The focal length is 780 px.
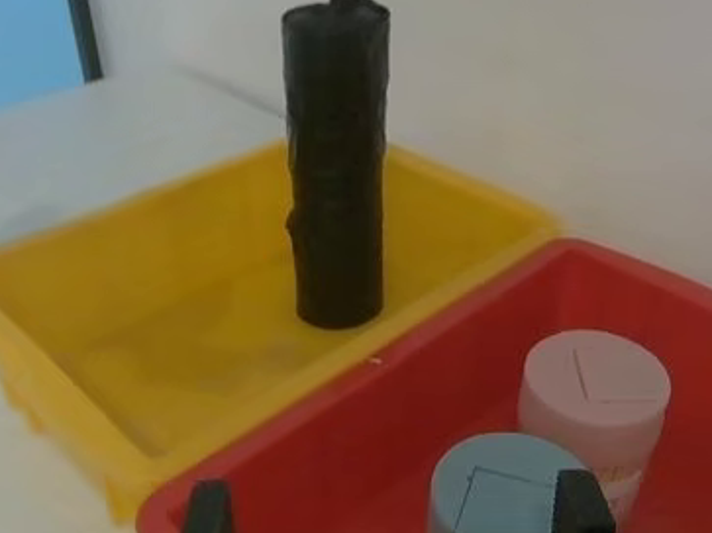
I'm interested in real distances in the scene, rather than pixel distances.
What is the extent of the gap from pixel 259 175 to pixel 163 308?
9.3 centimetres

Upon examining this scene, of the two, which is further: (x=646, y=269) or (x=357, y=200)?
(x=357, y=200)

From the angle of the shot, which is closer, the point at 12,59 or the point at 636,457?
the point at 636,457

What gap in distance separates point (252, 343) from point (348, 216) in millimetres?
87

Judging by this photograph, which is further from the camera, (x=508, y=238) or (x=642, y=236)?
(x=642, y=236)

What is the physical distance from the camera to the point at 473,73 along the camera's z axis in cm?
49.4

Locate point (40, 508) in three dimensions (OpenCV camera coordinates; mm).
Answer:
(-134, 103, 320)

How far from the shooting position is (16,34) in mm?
1059

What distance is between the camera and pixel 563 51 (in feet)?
1.448

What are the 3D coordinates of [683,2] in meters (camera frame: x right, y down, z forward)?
(0.159, -0.128, 0.383)

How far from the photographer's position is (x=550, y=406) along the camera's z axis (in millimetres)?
253

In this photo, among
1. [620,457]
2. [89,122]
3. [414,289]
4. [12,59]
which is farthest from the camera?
[12,59]

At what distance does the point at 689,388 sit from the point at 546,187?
0.183m

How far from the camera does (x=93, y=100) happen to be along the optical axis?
69.1cm

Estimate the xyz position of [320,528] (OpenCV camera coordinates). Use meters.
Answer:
(-0.014, 0.103, 0.297)

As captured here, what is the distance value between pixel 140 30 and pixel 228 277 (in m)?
0.453

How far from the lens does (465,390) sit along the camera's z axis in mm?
336

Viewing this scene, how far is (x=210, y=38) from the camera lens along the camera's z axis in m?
0.708

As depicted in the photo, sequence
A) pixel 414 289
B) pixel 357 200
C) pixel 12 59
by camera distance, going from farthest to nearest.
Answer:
pixel 12 59
pixel 414 289
pixel 357 200

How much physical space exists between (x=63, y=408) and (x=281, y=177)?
223 mm

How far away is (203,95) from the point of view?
2.301ft

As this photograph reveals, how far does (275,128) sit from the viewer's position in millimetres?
640

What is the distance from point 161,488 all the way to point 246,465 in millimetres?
28
